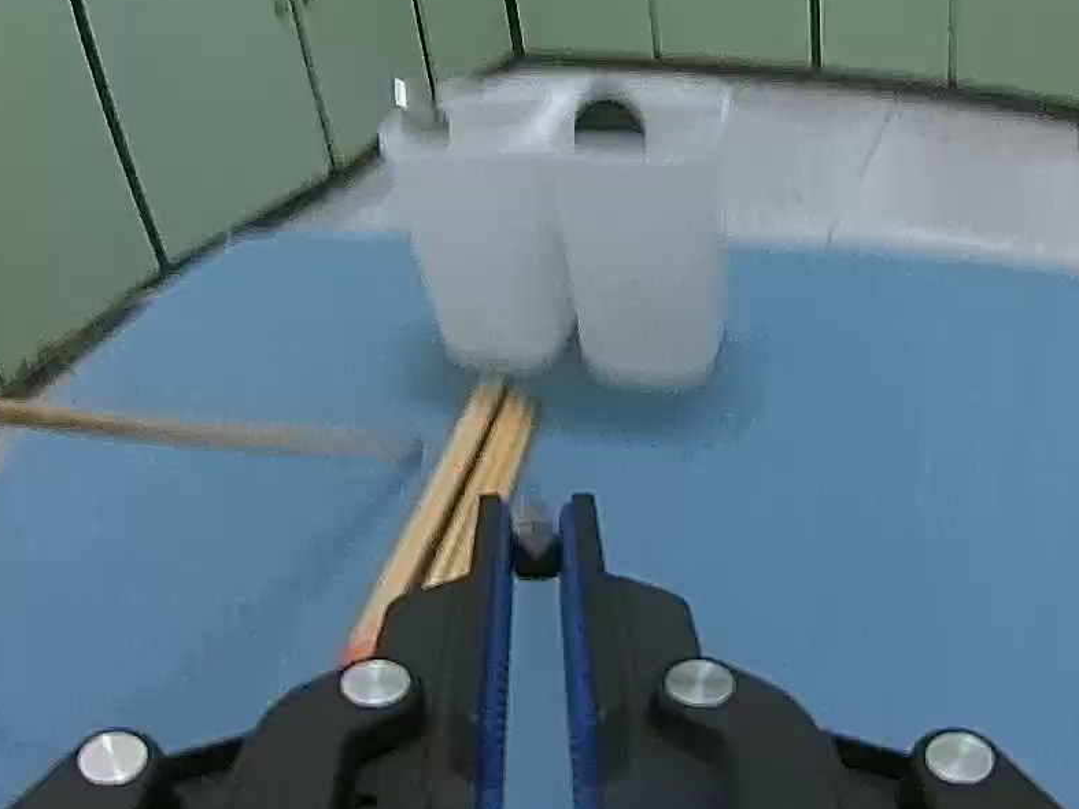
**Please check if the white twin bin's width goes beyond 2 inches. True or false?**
True.

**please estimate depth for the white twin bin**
14.4 inches.

